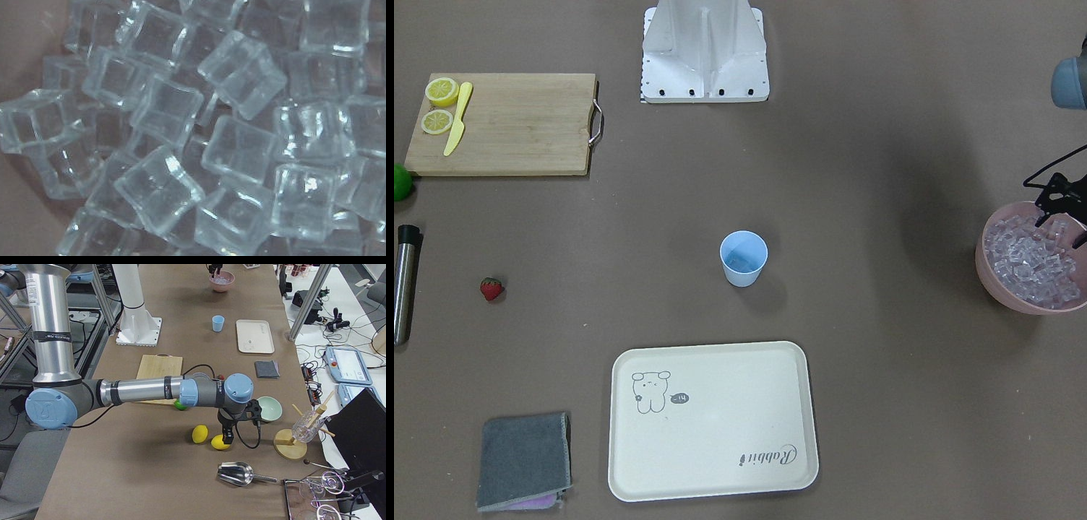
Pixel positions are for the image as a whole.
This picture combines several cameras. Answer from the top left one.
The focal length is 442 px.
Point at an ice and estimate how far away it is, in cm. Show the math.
Location: (234, 123)
Endpoints: (211, 139), (269, 162)
Apparent span = √((269 − 211)² + (162 − 139)²) = 62 px
Physical span ≈ 2.3 cm
Depth = focal length × physical span / apparent span = 442 × 2.3 / 62 = 16.4 cm
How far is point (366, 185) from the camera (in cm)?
16.2
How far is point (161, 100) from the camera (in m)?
0.165
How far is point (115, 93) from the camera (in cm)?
17.0
